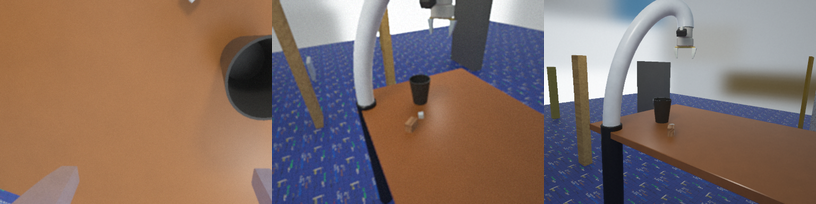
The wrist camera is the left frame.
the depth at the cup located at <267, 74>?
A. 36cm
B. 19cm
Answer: A
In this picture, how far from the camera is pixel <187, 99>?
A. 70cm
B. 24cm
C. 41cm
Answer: C
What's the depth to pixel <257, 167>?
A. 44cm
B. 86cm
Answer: A
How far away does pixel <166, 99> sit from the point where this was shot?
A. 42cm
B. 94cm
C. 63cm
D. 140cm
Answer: A
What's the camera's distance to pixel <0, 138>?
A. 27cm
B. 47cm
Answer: B
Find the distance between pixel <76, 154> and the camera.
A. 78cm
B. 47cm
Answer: B
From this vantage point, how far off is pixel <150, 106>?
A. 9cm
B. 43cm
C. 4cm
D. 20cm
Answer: B
